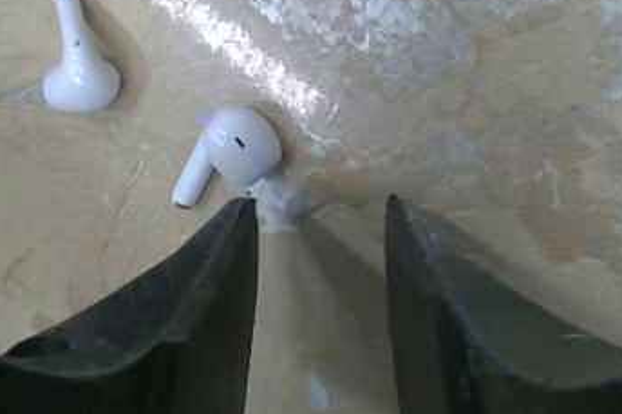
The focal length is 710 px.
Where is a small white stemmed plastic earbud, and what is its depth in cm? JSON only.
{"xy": [84, 82], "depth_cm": 16.5}
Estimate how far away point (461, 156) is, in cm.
14.9
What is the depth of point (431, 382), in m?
0.085
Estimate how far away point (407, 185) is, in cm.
15.3
